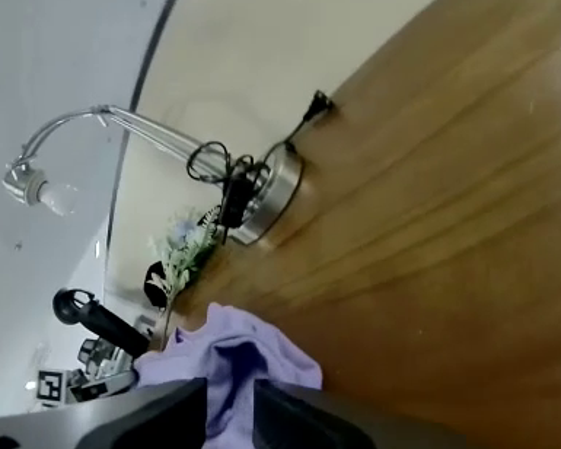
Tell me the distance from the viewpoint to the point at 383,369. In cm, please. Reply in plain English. 8.6 cm, roughly.
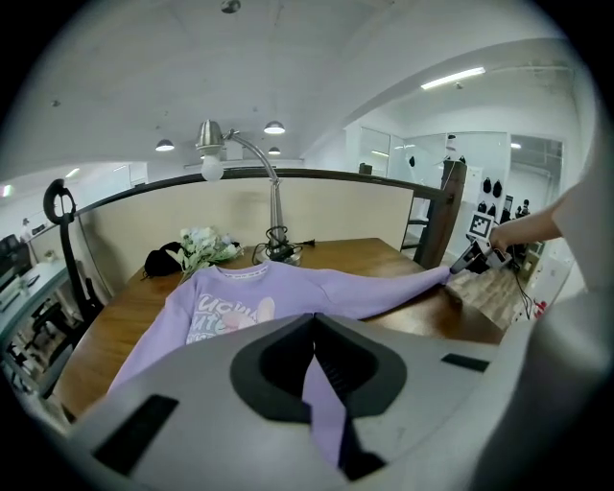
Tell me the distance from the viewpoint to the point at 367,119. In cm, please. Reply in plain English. 246.8 cm, roughly.
